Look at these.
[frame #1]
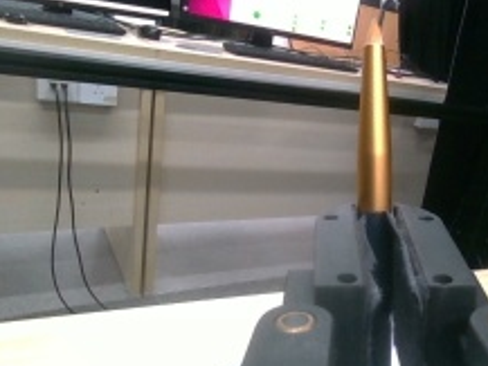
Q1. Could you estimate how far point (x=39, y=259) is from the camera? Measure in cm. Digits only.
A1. 170

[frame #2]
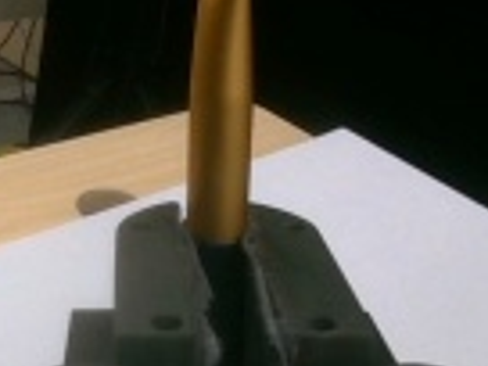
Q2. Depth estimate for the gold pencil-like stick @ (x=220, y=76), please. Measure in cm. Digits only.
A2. 10

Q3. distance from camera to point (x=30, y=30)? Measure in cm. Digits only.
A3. 203

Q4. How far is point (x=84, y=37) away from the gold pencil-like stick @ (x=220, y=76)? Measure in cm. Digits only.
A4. 143

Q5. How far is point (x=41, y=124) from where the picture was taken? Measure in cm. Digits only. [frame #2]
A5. 152

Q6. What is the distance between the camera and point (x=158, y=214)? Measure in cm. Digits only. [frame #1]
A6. 150

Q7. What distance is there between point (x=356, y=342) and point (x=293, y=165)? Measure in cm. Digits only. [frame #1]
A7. 157

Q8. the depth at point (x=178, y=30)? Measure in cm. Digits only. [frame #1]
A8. 174

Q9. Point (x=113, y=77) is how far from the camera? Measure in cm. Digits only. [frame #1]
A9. 94

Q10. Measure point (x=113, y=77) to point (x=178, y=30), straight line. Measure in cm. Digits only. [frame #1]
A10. 87

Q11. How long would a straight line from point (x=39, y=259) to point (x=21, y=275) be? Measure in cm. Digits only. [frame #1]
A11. 10

